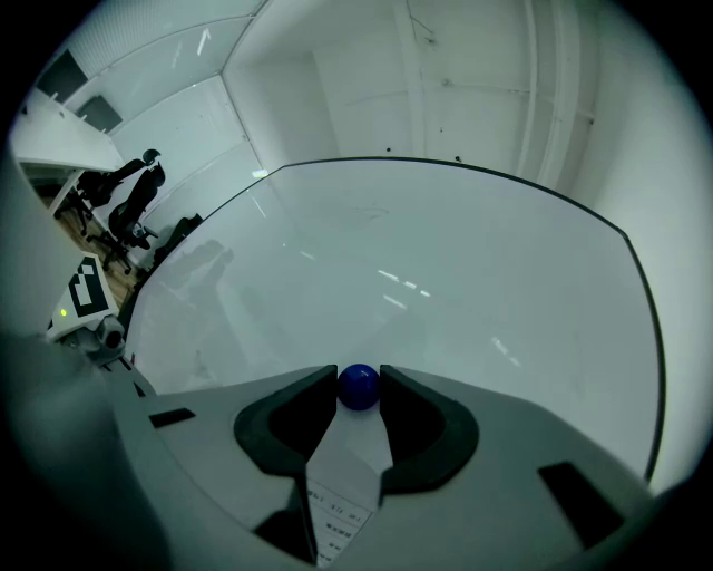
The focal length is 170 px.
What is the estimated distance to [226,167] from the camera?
69.06 inches

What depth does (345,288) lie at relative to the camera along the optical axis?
0.153 meters

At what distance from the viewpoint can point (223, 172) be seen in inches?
68.82

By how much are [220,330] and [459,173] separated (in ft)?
1.502

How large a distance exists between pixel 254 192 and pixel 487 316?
0.723 meters

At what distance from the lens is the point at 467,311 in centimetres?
11.5

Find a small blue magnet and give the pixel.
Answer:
(358, 386)

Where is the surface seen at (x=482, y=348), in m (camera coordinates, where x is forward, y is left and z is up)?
(0.096, -0.086, -0.045)

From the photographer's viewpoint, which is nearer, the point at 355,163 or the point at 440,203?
the point at 440,203

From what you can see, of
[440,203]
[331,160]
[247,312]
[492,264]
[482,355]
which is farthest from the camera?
[331,160]

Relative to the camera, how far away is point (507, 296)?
113 millimetres

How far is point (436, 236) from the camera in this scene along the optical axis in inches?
6.72

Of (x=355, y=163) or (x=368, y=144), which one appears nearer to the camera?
(x=355, y=163)

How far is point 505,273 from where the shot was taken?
12.5 centimetres

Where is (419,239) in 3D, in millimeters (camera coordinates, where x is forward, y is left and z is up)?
(174, -66, 49)

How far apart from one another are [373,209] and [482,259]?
6.24 inches

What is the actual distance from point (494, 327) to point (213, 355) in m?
0.256

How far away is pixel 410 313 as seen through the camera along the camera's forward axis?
12.5 cm
